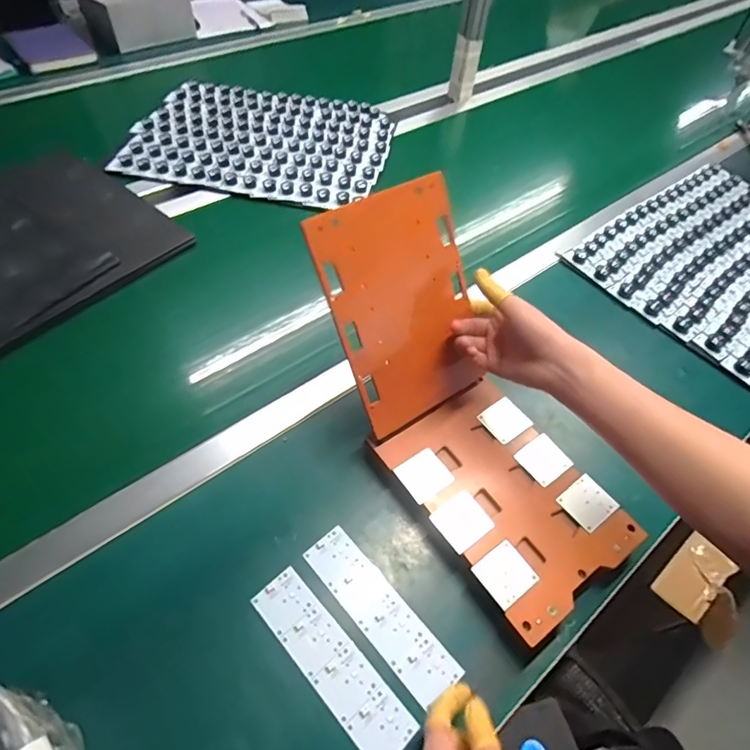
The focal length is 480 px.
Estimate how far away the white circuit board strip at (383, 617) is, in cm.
46.0
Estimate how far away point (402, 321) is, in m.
0.49
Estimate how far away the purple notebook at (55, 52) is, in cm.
108.3
